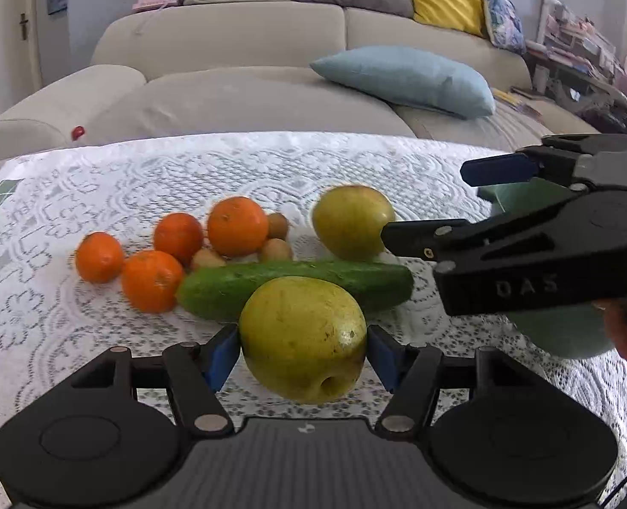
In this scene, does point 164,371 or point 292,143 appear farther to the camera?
point 292,143

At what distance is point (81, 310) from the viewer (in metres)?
0.199

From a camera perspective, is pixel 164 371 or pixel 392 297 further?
pixel 392 297

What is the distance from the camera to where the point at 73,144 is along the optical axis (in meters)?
0.488

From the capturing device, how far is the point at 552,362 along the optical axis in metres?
0.196

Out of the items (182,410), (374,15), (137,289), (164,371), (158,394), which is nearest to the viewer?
(182,410)

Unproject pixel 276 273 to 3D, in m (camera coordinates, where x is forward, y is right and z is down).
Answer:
(0.200, -0.023, 0.012)

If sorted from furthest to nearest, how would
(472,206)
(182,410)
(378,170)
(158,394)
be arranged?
(378,170), (472,206), (158,394), (182,410)

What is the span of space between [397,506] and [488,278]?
72 mm

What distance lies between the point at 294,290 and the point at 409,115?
68.0 cm

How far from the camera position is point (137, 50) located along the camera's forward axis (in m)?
0.866

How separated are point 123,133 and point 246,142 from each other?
0.268 meters

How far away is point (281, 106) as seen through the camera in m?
0.567

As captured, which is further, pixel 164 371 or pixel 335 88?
pixel 335 88

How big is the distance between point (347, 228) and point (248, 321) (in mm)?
127

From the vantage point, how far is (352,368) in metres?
0.125

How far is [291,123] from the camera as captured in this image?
1.689 ft

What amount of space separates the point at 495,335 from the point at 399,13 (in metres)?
1.317

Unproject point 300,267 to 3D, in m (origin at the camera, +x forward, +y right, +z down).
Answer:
(0.205, -0.008, 0.008)

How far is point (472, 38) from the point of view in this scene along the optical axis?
1040mm

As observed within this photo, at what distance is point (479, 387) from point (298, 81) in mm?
789

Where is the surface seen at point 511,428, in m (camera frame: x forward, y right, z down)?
(0.051, 0.043, 0.037)

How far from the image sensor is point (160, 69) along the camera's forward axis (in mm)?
923
